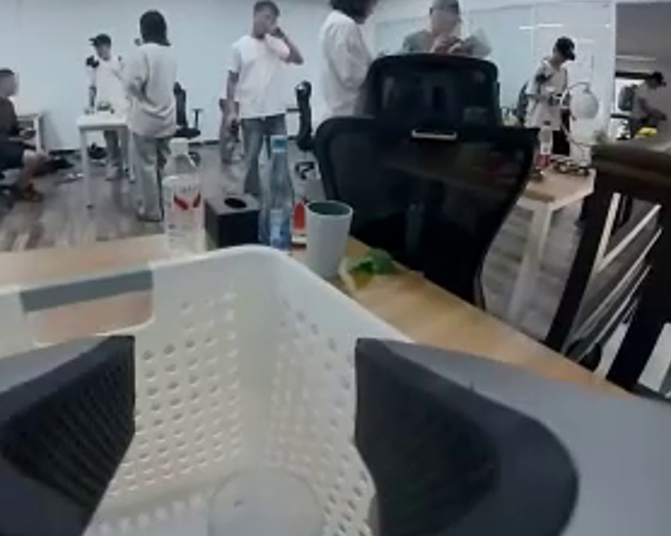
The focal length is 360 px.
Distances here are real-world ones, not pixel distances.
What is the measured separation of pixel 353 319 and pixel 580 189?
61.37 inches

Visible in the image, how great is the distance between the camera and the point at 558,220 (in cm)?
334.1

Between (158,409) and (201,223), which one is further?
(201,223)

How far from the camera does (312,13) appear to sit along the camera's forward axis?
5.175 m

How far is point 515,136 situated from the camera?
0.745m

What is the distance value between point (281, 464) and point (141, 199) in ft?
10.019

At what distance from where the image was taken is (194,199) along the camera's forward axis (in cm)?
58.5

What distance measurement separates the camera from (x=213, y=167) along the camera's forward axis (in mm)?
4463

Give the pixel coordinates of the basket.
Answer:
(61, 293)

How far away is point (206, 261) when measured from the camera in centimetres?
23.6

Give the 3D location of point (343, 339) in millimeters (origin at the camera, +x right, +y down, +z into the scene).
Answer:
(5, 41, 219)

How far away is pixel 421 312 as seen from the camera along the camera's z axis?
0.633m

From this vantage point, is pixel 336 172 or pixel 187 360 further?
pixel 336 172

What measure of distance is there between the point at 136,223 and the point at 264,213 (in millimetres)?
2506

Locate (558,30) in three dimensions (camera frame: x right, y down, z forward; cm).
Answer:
(298.4, -270.6, 378.8)

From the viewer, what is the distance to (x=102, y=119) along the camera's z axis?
2.558 metres

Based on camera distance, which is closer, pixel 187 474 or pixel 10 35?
pixel 187 474

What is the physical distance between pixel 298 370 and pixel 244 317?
5.3 centimetres
